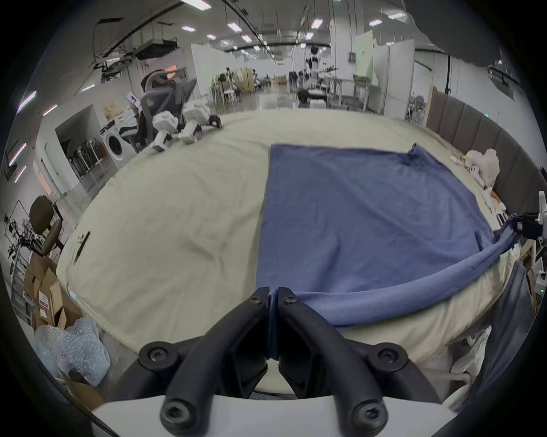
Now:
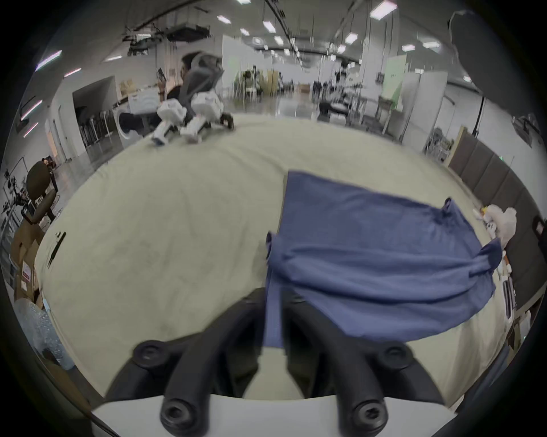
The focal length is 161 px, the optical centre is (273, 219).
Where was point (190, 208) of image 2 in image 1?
[203, 180]
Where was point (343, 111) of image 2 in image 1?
[322, 95]
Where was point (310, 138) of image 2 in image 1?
[287, 122]
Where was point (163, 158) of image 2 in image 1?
[167, 160]
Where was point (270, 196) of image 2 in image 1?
[259, 162]
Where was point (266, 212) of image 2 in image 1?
[258, 172]
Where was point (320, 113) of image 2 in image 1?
[300, 101]
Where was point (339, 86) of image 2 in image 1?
[313, 72]
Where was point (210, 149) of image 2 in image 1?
[206, 144]
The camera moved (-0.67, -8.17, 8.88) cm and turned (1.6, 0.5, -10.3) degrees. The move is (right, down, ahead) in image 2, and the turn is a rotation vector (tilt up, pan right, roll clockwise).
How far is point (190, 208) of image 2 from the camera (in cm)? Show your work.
In image 1: (203, 180)
Lens distortion: too large to triangulate
Estimated depth: about 22.6 cm
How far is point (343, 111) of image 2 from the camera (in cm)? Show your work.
In image 1: (322, 95)
Lens distortion: too large to triangulate
Estimated depth: about 281.6 cm
